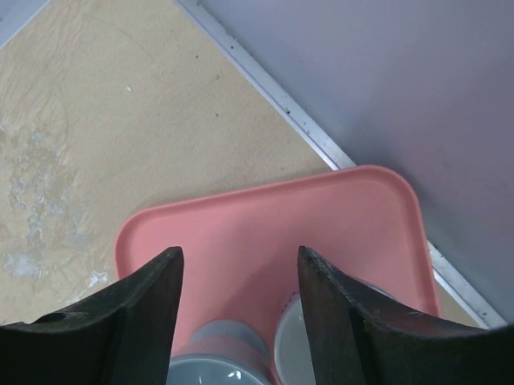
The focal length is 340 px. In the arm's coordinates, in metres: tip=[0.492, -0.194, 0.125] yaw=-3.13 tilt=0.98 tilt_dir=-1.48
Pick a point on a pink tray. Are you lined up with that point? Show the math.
Pink tray: at (356, 215)
Where the gripper would land if it went straight down: (256, 252)
Offset right in the image ≈ 0.071 m
Offset up in the image ≈ 0.027 m
Image right, in the arm's axes = (cos(yaw), sin(yaw)) = (cos(-3.13), sin(-3.13)) = (-1.000, -0.012)
Image up, in the arm's axes = (-sin(yaw), cos(yaw)) = (0.012, -1.000)
Move = offset right * image right + offset up * image up = 0.071 * (-1.000, -0.012) + 0.027 * (0.012, -1.000) = (-0.071, -0.028) m
New position = tip + move = (0.492, -0.194) + (-0.071, -0.028) = (0.421, -0.222) m
Distance to move = sqrt((-0.071)^2 + (-0.028)^2) = 0.076 m
Lined up (within 0.02 m)? 0.076 >= 0.02, so no
